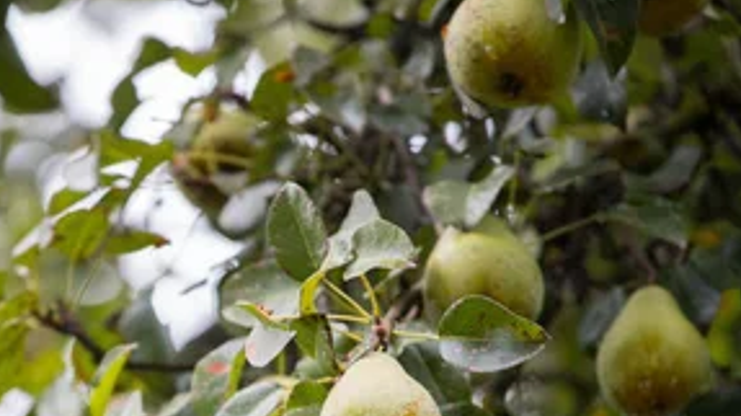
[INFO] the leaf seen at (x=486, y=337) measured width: 0.03 metres.
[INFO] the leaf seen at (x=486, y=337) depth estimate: 1.28 metres.
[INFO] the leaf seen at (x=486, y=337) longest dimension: 0.05 metres.
